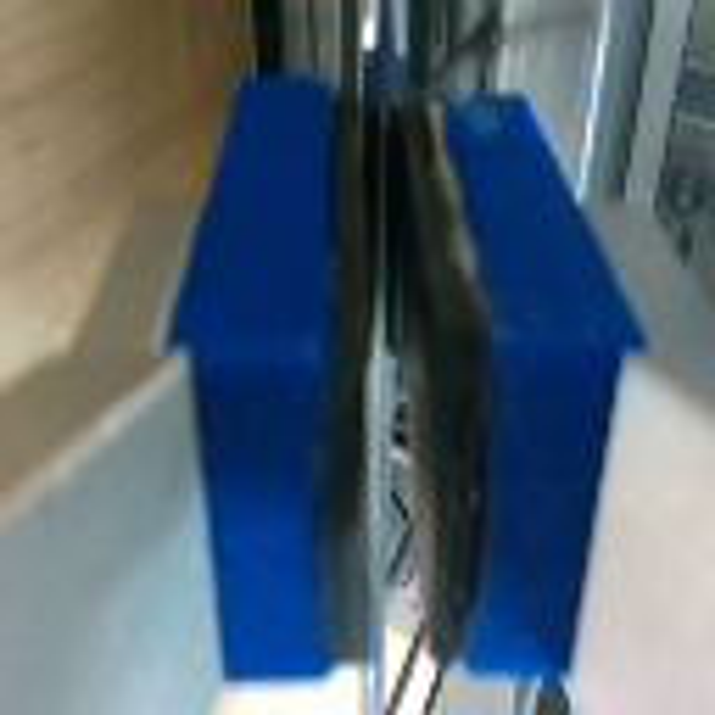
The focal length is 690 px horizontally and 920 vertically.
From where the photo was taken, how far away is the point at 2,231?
0.167 m

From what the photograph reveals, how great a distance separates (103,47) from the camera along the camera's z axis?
17.7 centimetres

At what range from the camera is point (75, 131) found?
6.90 inches

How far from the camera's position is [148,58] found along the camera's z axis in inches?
7.46

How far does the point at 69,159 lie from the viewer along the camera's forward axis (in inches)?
6.90

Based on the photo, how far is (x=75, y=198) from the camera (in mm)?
178

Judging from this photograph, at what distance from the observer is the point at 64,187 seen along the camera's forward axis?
0.576ft

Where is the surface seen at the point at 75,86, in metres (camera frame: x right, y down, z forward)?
(-0.070, -0.050, 0.173)

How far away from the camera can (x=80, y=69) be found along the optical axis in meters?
0.173

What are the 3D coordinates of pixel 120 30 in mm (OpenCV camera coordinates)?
(-62, -63, 181)

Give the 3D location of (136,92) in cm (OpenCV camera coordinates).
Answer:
(-6.0, -5.3, 18.8)

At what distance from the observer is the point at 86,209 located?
18.1 centimetres
